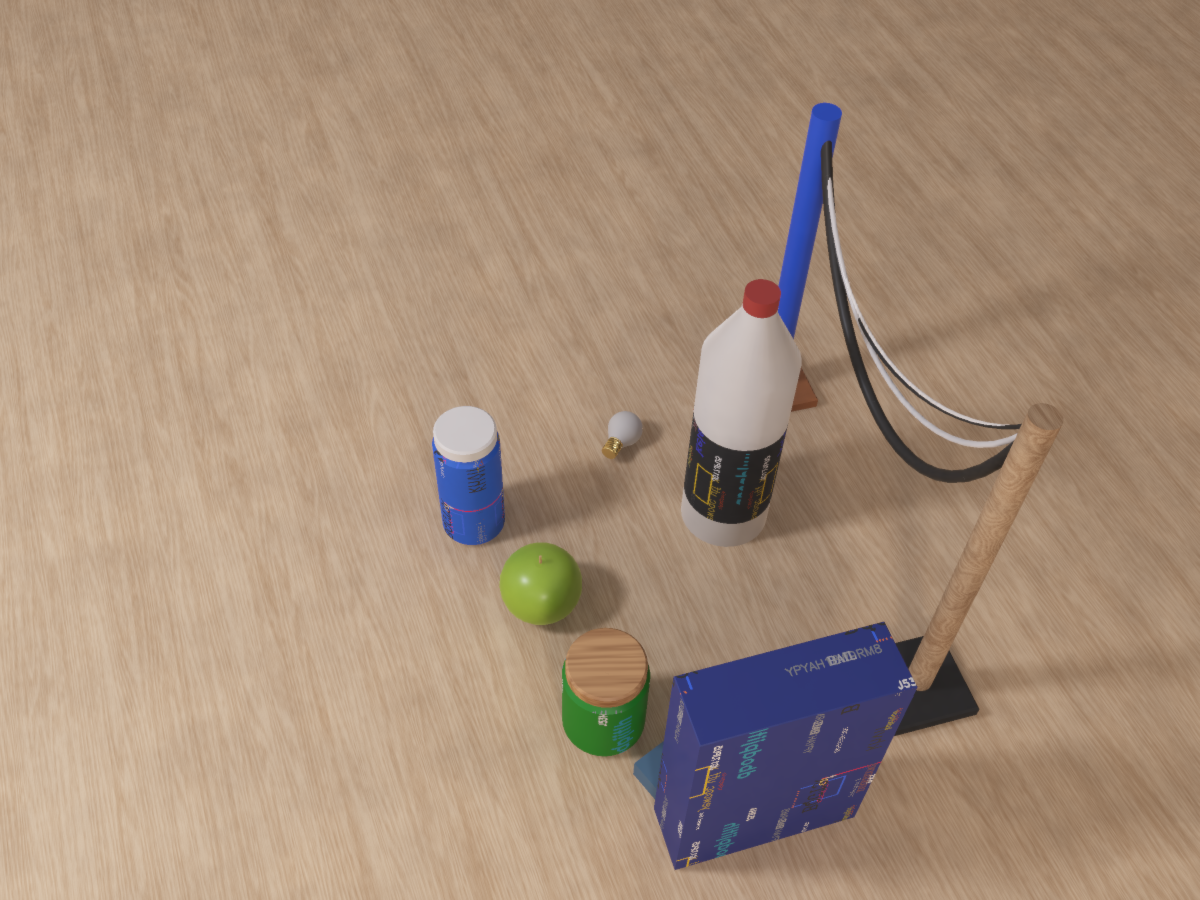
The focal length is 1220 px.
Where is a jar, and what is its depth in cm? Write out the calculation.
Location: (605, 691)
Endpoints: (562, 691), (648, 691)
Span in pixels = 648 - 562 = 86 px
Real span: about 7.2 cm
Depth = focal length * real span / span in pixels = 1220 * 7.2 / 86 = 102.1 cm
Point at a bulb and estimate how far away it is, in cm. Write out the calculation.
Location: (622, 433)
Endpoints: (602, 451), (637, 416)
Span in pixels = sqrt((637 - 602)^2 + (451 - 416)^2) = 49 px
Real span: about 5.3 cm
Depth = focal length * real span / span in pixels = 1220 * 5.3 / 49 = 132.0 cm
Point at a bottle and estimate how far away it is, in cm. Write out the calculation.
Location: (740, 420)
Endpoints: (694, 405), (788, 419)
Span in pixels = sqrt((788 - 694)^2 + (419 - 405)^2) = 95 px
Real span: about 8.4 cm
Depth = focal length * real span / span in pixels = 1220 * 8.4 / 95 = 107.9 cm
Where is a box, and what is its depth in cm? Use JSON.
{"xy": [777, 742], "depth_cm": 86.5}
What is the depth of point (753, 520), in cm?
119.8
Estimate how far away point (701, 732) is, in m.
0.836
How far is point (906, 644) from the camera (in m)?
1.140
